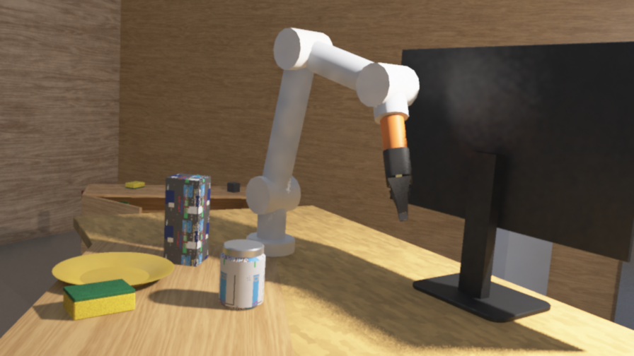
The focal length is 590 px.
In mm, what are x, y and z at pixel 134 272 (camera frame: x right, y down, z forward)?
(-351, 182, 1128)

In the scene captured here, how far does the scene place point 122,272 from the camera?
1124mm

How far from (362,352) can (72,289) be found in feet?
1.531

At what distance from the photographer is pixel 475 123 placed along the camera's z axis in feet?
3.661

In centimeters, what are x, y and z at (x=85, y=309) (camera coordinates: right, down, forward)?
(-35.6, 20.3, 90.0)

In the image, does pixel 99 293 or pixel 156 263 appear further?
pixel 156 263

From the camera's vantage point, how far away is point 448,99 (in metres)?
1.169

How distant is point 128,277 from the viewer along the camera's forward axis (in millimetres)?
1097

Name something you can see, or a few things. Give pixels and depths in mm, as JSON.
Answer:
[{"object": "jar", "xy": [241, 274], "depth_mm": 966}, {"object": "box", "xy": [187, 219], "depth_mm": 1190}, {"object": "sponge", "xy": [98, 299], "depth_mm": 911}, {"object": "monitor", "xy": [523, 156], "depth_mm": 1031}]

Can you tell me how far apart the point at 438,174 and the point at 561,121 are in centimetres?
28.9

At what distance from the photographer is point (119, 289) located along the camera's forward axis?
0.937 metres

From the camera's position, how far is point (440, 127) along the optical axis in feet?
3.897

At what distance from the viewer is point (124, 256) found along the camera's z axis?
1.185m

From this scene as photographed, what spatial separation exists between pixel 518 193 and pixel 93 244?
915 millimetres

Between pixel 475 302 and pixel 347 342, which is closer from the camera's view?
pixel 347 342

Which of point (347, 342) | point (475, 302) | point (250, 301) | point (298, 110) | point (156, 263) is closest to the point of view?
point (347, 342)

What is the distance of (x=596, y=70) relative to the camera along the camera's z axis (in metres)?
0.918

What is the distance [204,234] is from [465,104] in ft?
1.954
